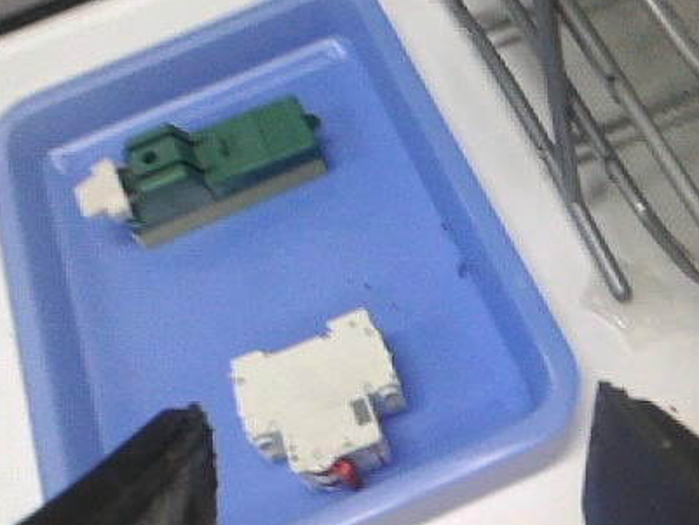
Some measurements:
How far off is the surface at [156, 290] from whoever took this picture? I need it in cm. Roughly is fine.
50 cm
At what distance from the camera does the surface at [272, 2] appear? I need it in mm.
544 mm
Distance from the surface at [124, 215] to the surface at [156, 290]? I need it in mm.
46 mm
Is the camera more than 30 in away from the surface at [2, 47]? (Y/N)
N
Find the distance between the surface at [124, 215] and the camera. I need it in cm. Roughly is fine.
48 cm
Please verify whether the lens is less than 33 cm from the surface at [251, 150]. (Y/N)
N
